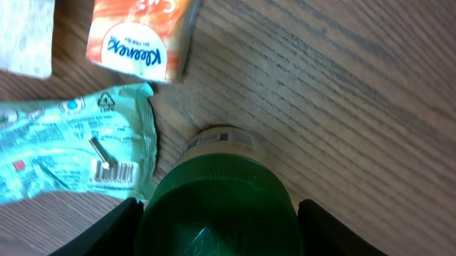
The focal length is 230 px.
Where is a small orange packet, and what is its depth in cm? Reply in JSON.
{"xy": [140, 33], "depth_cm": 12.3}
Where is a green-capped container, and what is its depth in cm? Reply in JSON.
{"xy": [219, 212], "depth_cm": 7.9}
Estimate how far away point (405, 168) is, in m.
0.175
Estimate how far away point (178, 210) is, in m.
0.078
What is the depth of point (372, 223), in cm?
18.3
